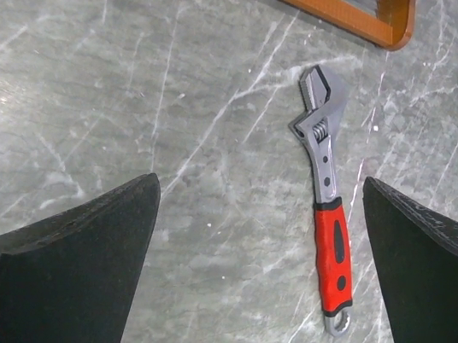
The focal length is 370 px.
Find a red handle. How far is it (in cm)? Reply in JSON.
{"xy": [332, 235], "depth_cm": 33.6}
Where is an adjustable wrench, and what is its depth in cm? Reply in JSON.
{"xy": [314, 127], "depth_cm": 32.5}
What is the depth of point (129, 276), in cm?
12.1
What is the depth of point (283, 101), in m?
0.321
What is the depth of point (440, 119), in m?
0.470
